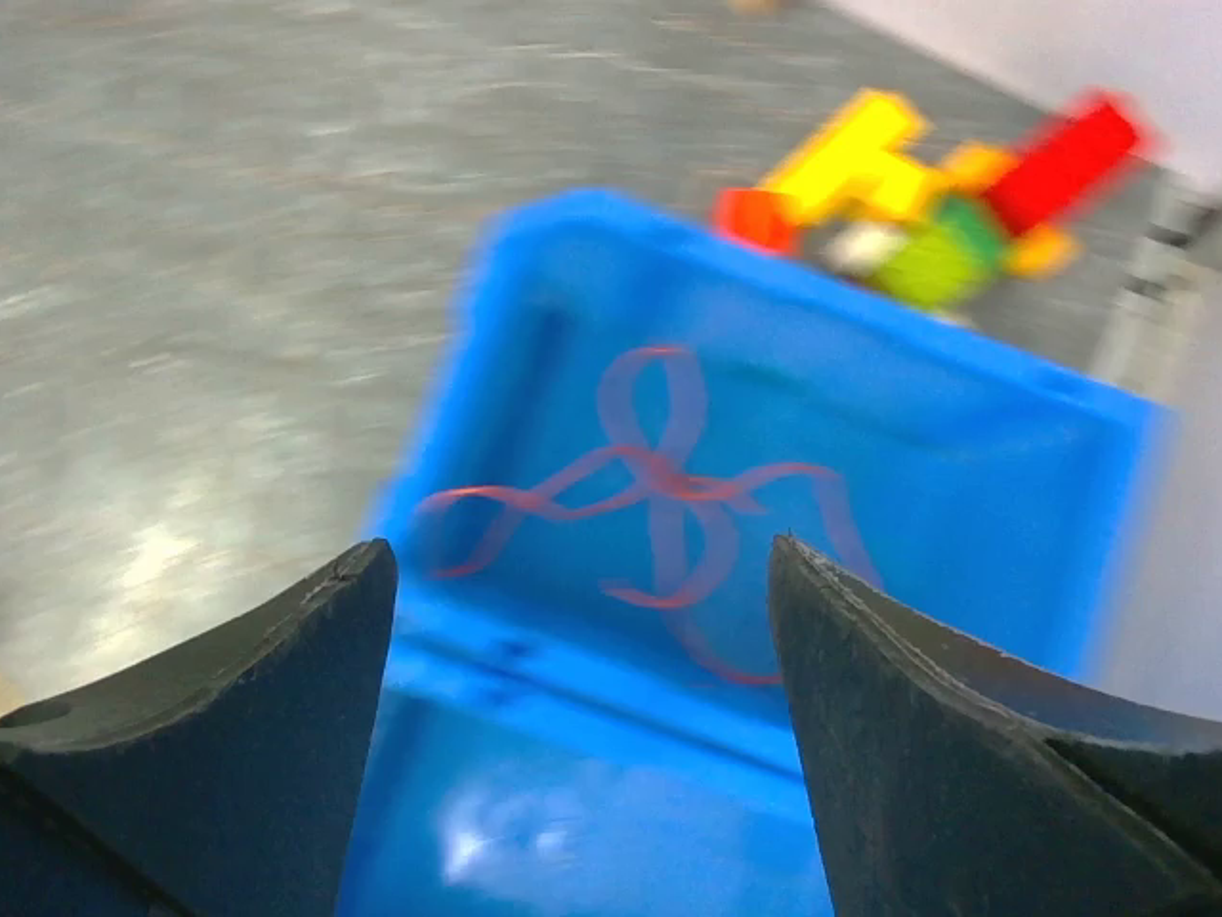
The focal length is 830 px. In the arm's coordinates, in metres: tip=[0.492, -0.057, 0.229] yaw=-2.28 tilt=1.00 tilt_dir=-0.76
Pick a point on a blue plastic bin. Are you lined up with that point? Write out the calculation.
Blue plastic bin: pixel (980, 447)
Going straight down, the gripper lands at: (546, 555)
Error right in the picture ≈ 0.178 m
Error up in the picture ≈ 0.042 m
Picture right, in the arm's axes = (cos(yaw), sin(yaw)) = (cos(-2.28), sin(-2.28)) = (-0.651, -0.759)
Picture up, in the arm's axes = (-sin(yaw), cos(yaw)) = (0.759, -0.651)
Move = error right · picture right + error up · picture up = 0.178 · (-0.651, -0.759) + 0.042 · (0.759, -0.651) = (-0.084, -0.162) m
New position = tip + move = (0.492, -0.057) + (-0.084, -0.162) = (0.408, -0.219) m
Distance to move = √((-0.084)² + (-0.162)²) = 0.182 m
Lined up (within 0.02 m)? 0.182 ≥ 0.02, so no
